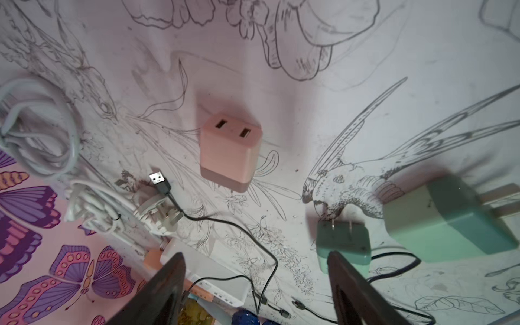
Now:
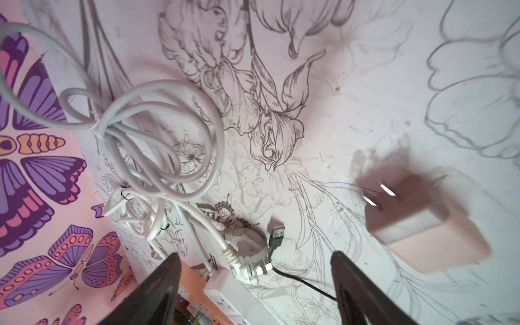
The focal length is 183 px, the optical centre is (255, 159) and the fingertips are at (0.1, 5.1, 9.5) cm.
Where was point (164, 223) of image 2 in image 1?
[111, 213]
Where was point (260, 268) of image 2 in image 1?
[165, 216]
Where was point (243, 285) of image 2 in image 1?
[192, 247]
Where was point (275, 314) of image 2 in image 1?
[226, 264]
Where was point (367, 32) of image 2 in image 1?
out of view
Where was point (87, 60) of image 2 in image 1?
out of view
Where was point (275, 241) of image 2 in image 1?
[160, 186]
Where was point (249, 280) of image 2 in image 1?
[158, 229]
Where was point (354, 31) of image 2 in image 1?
out of view
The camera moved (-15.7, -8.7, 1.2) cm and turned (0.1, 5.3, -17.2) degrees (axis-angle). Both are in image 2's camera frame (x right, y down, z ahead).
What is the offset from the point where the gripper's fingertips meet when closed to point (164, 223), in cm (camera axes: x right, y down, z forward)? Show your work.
In image 1: (111, 213)
Lens distortion: small
Without the rotation = (111, 213) rotated by (-0.1, -5.3, 17.2) degrees = (71, 166)
Shift in x = 71 - 164 = -93 px
Pixels from centre = 71 - 255 = -184 px
Depth = (focal length · move right - pixels from centre · move ahead) / shift = (183 · (-15.7) - (-184) · 1.2) / (-93) = (-2873.1 - (-220.8)) / (-93) = -2652.3 / (-93) = 28.5 cm
Right of the camera ≈ -14.2 cm
Down from the camera ≈ 9.3 cm
Offset = (right, down, depth) - fingertips = (-14.2, 9.3, 28.5) - (0.1, 5.1, 9.5) = (-14.3, 4.2, 19.0) cm
Between the fingers? no
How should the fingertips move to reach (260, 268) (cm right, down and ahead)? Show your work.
In image 1: (165, 216)
Lens distortion: small
Without the rotation = (165, 216) rotated by (-0.1, -5.3, 17.2) degrees = (129, 186)
Shift in x = 129 - 260 = -131 px
Pixels from centre = 129 - 255 = -126 px
Depth = (focal length · move right - pixels from centre · move ahead) / shift = (183 · (-15.7) - (-126) · 1.2) / (-131) = (-2873.1 - (-151.2)) / (-131) = -2721.9 / (-131) = 20.8 cm
Right of the camera ≈ 0.5 cm
Down from the camera ≈ 11.6 cm
Offset = (right, down, depth) - fingertips = (0.5, 11.6, 20.8) - (0.1, 5.1, 9.5) = (0.4, 6.5, 11.3) cm
Between the fingers? no
